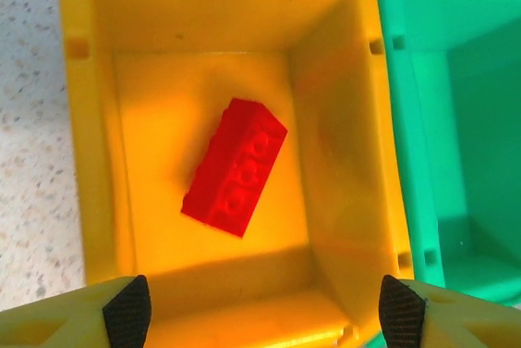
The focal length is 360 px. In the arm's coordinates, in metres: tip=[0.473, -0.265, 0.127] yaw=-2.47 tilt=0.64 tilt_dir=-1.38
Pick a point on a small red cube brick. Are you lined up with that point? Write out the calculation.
Small red cube brick: pixel (233, 173)
Spot straight below the gripper: (201, 243)
Gap right in the picture ~ 0.008 m
Gap up in the picture ~ 0.036 m
Picture right, in the arm's axes = (cos(yaw), sin(yaw)) = (cos(-2.47), sin(-2.47)) = (-0.783, -0.622)
Picture up, in the arm's axes = (-sin(yaw), cos(yaw)) = (0.622, -0.783)
Move = gap right * picture right + gap up * picture up = 0.008 * (-0.783, -0.622) + 0.036 * (0.622, -0.783) = (0.016, -0.033) m
New position = tip + move = (0.473, -0.265) + (0.016, -0.033) = (0.489, -0.298) m
Length of the move = sqrt(0.016**2 + (-0.033)**2) = 0.037 m
Lined up (within 0.02 m)? 0.037 >= 0.02, so no
